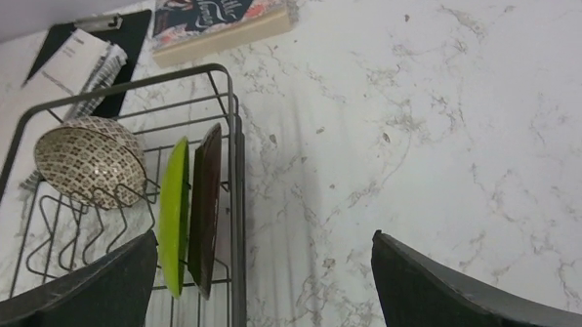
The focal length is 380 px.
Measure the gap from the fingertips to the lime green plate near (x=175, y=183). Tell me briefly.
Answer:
The fingertips are 16.6 cm from the lime green plate near (x=175, y=183).
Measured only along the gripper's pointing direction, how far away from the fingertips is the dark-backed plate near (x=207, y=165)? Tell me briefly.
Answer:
About 13.0 cm.
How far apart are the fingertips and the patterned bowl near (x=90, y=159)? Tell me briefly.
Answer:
Estimated at 36.9 cm.
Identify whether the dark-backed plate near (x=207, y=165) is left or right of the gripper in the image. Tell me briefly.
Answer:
I'm going with left.
